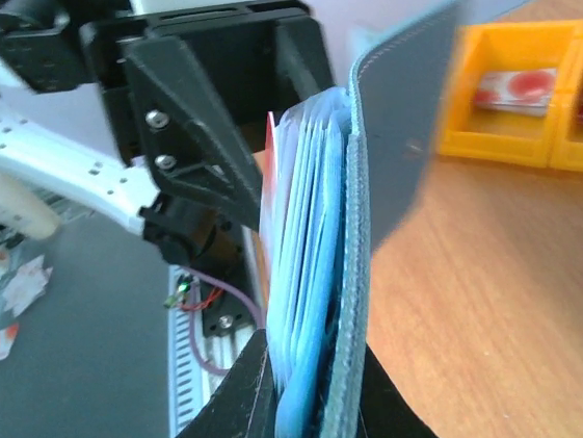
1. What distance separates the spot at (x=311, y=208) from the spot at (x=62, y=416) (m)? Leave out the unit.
0.586
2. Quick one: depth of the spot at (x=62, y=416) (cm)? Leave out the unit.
51.9
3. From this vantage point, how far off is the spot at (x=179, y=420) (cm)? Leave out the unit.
45.1
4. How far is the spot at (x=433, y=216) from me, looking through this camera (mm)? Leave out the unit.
467
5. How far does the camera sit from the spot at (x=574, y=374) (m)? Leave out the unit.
0.328
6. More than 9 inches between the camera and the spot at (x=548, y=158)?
Yes.
